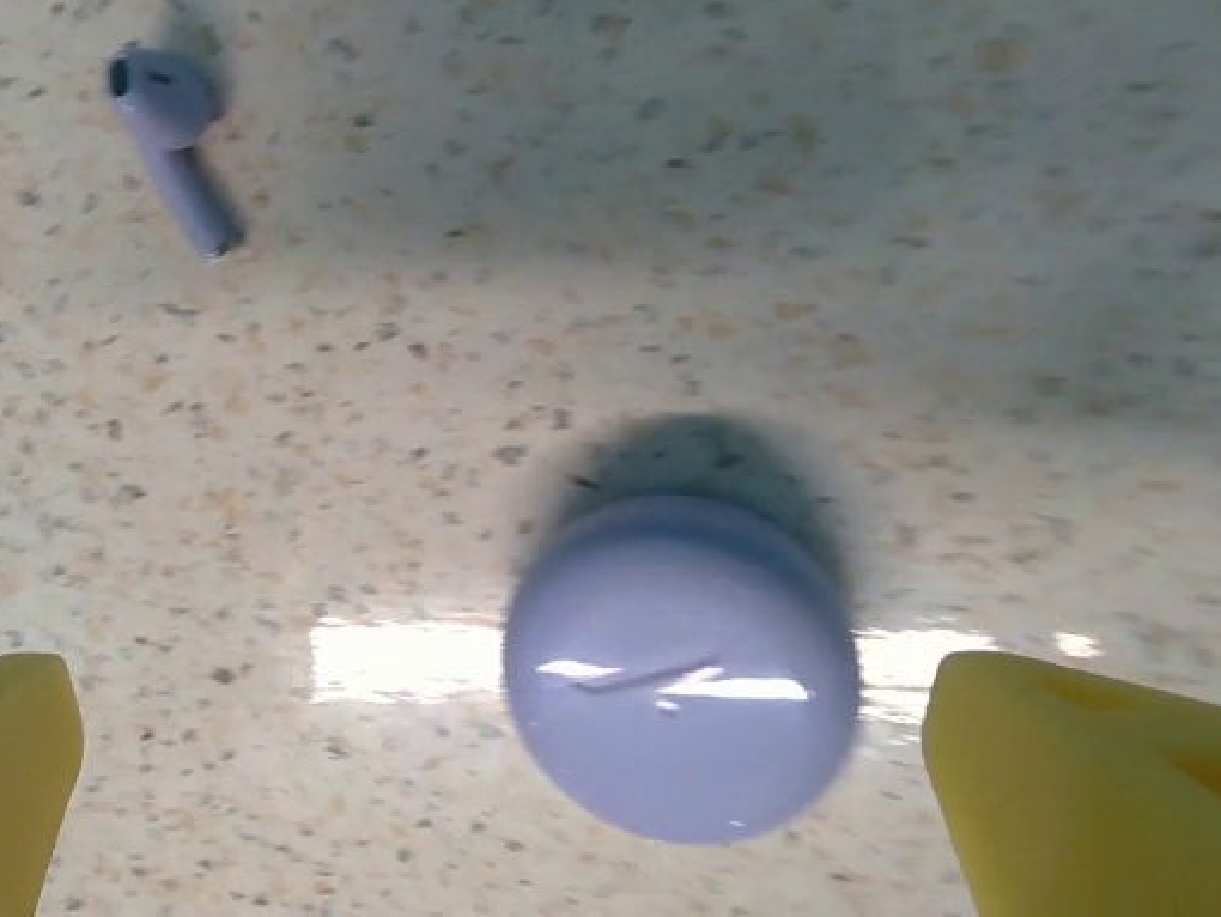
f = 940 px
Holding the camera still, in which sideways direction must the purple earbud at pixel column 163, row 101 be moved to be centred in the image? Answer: Right.
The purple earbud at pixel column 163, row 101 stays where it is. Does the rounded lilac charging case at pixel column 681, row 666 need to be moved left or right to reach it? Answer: Left.
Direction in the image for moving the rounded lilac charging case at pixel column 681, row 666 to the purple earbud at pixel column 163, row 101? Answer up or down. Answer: Up.
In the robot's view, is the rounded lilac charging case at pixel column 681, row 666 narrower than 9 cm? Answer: Yes.
